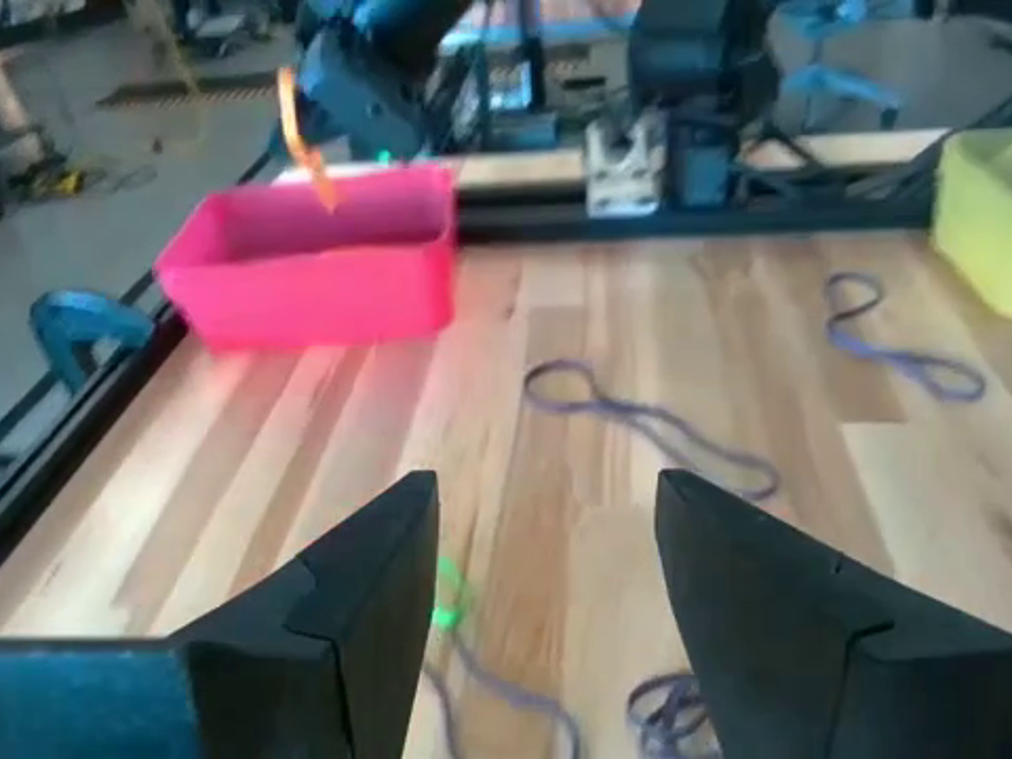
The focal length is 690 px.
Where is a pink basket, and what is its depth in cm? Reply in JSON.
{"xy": [289, 275], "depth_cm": 40.7}
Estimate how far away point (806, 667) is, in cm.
6.5
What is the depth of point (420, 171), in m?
0.484
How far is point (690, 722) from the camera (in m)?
0.236
